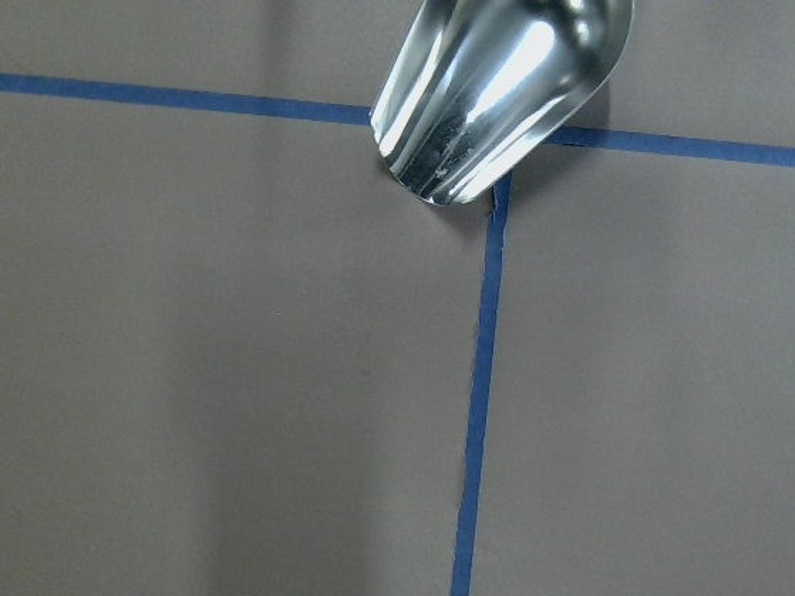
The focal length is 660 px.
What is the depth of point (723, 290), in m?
0.36
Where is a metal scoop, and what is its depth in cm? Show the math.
Pixel: (499, 84)
Edge pixels: (374, 103), (585, 103)
Apparent size = 585 - 374 = 211 px
True size ≈ 10.8 cm
Distance from the camera = focal length * true size / apparent size = 660 * 10.8 / 211 = 33.8 cm
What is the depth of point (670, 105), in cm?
35.5
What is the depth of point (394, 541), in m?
0.36
